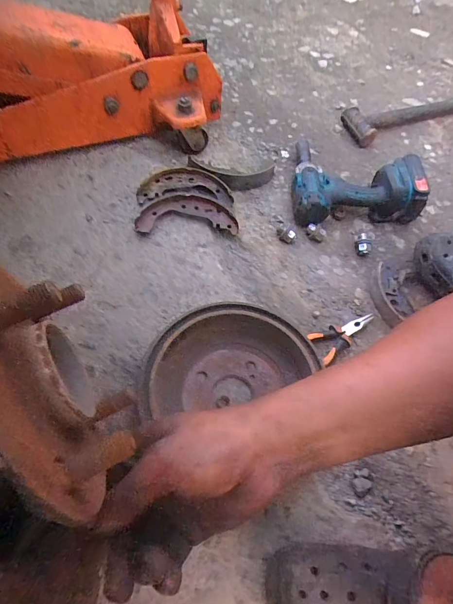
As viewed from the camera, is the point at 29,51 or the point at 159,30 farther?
the point at 159,30

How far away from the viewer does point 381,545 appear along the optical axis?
1.345 feet

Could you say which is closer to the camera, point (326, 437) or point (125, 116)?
point (326, 437)

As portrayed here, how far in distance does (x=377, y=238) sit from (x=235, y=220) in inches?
10.52

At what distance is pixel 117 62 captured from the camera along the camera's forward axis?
60.8cm

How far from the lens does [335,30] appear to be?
3.115 ft

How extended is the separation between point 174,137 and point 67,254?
0.304m

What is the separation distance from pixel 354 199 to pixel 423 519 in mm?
497

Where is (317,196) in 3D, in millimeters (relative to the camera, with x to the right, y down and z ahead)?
(158, -184, 619)

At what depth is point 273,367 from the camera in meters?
0.509

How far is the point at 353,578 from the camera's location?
35.2 centimetres

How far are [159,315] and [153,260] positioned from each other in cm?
10.6

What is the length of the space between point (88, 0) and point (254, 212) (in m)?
0.920

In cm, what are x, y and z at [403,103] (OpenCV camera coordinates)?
(41.4, -46.4, 82.7)

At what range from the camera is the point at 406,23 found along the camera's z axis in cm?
102.2

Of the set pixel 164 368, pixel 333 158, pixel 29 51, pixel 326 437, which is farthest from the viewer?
pixel 333 158

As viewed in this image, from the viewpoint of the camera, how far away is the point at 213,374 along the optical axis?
0.497 meters

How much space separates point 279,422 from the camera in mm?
222

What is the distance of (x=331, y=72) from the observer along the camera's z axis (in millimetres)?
897

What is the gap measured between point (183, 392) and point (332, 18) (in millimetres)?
1059

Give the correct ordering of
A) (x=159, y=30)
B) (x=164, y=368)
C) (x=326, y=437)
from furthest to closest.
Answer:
1. (x=159, y=30)
2. (x=164, y=368)
3. (x=326, y=437)

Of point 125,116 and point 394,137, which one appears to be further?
point 394,137

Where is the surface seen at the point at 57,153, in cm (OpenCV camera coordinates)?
(-32.3, -28.2, 67.6)
